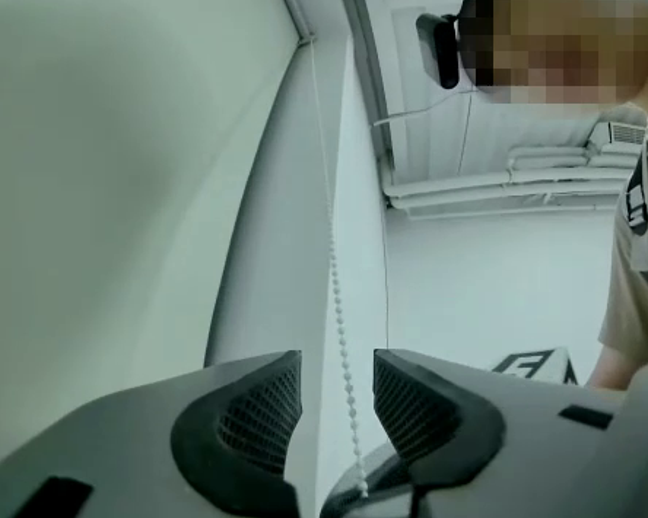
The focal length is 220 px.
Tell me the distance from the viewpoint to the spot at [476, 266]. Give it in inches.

62.4 in

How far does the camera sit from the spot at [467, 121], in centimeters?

128.9 cm

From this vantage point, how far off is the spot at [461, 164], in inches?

65.9 in

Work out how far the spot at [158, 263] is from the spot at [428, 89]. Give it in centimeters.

170.6 cm

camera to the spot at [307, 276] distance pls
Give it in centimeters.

27.2 cm

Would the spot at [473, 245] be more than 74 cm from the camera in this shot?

yep

